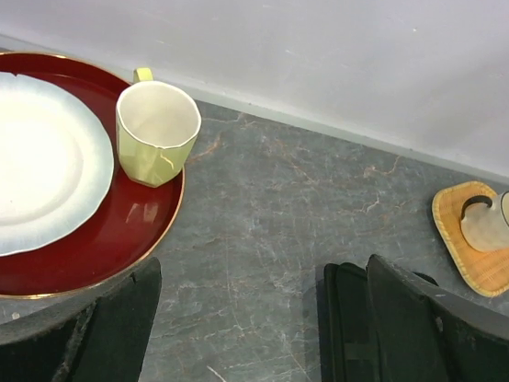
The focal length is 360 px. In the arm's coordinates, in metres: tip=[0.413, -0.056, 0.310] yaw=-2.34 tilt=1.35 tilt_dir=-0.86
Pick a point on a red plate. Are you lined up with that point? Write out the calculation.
Red plate: at (135, 215)
Where the gripper would land if lowered straight down: (168, 348)
Error right in the picture ≈ -0.058 m
Error up in the picture ≈ 0.146 m
Picture right, in the arm's axes = (cos(yaw), sin(yaw)) = (cos(-2.34), sin(-2.34)) = (-0.696, -0.718)
Picture up, in the arm's axes = (-sin(yaw), cos(yaw)) = (0.718, -0.696)
Move = error right × picture right + error up × picture up = -0.058 × (-0.696, -0.718) + 0.146 × (0.718, -0.696) = (0.145, -0.060) m
New position = tip + move = (0.413, -0.056) + (0.145, -0.060) = (0.558, -0.116) m
Distance to move = √(0.145² + (-0.060)²) = 0.157 m
Lined up (within 0.02 m)? 0.157 ≥ 0.02, so no
